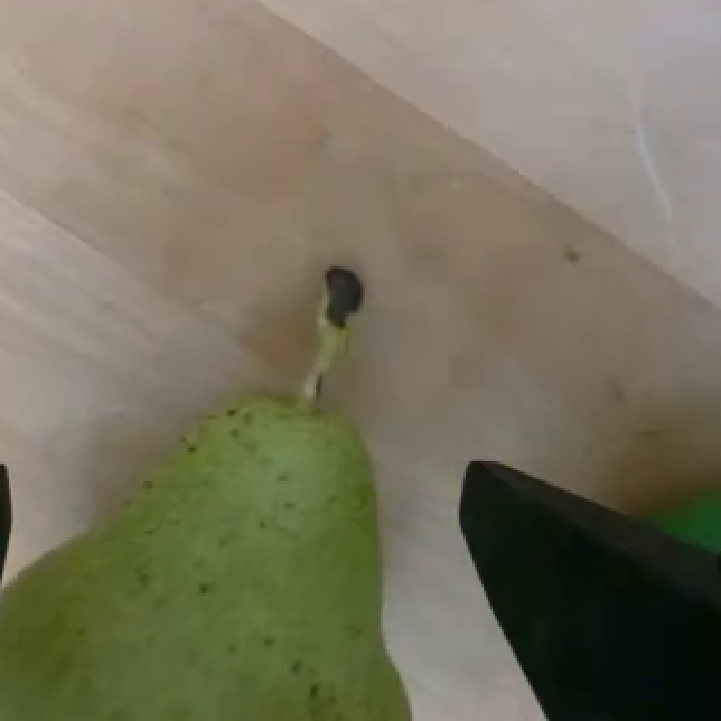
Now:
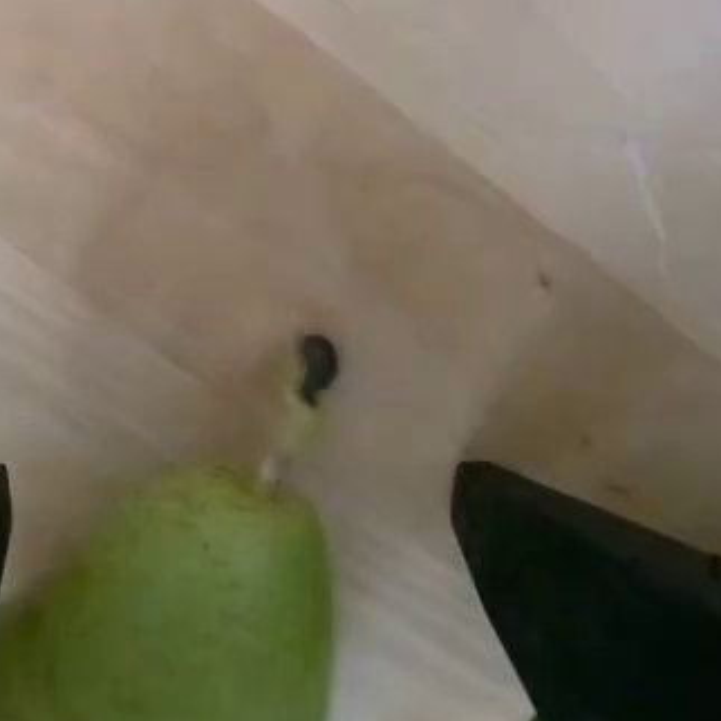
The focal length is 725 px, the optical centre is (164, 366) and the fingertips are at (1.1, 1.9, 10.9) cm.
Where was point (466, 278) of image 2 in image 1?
[502, 254]
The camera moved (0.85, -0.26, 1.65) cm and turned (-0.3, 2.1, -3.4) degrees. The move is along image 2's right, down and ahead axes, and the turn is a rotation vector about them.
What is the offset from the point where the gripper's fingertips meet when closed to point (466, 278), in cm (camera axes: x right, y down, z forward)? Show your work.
In image 1: (502, 254)
Lens distortion: small, but the shift is too small to rely on once the turn is undone
Depth ≈ 9.2 cm
Right of the camera = (x - centre x) × depth / focal length = (466 - 164) × 9.2 / 725 = 3.8 cm
Down from the camera = (y - centre y) × depth / focal length = (278 - 366) × 9.2 / 725 = -1.1 cm
From the fingertips = (right, down, depth) - fingertips = (3.8, -1.1, 9.2) - (1.1, 1.9, 10.9) = (2.7, -3.0, -1.7) cm
Would closing now pinch that exact spot? no
